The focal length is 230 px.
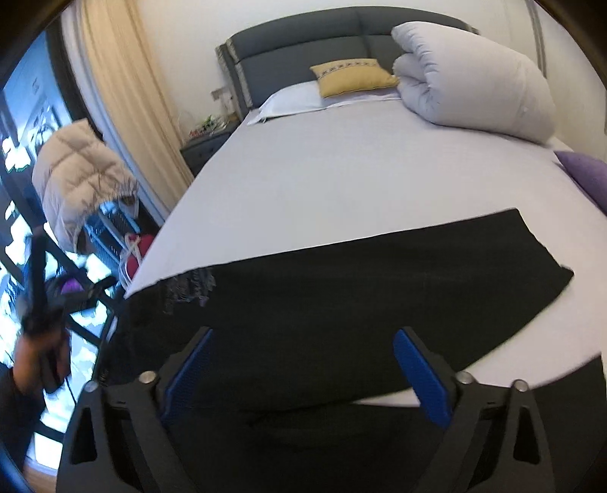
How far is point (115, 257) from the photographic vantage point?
1.221m

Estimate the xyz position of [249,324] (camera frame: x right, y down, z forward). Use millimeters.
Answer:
(-75, 92, 319)

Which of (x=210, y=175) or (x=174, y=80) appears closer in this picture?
(x=210, y=175)

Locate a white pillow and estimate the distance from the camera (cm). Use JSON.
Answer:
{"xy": [292, 98], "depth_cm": 109.4}

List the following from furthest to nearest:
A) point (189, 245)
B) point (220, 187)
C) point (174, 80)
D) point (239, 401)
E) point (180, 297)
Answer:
1. point (174, 80)
2. point (220, 187)
3. point (189, 245)
4. point (180, 297)
5. point (239, 401)

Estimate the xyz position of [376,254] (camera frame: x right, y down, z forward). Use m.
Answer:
(0.113, -0.009, 0.345)

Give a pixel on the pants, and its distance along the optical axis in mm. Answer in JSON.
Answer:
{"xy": [361, 288], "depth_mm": 312}

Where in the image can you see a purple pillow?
(584, 174)

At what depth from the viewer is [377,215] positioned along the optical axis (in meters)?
0.405

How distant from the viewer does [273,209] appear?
498mm

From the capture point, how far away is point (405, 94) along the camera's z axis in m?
0.836

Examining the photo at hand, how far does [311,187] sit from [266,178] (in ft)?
0.524

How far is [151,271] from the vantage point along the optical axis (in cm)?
47.8

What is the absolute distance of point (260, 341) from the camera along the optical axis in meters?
0.297

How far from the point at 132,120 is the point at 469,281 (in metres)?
1.819

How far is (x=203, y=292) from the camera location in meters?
0.379

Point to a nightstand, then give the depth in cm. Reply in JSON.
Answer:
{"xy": [205, 147], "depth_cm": 145.0}

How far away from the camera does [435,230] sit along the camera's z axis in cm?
34.2

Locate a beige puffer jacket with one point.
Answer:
[79,170]

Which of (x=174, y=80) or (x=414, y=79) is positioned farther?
(x=174, y=80)

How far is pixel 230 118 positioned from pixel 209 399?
182.6 cm

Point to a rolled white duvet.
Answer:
(474,87)

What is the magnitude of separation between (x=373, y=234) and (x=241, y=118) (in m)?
1.595
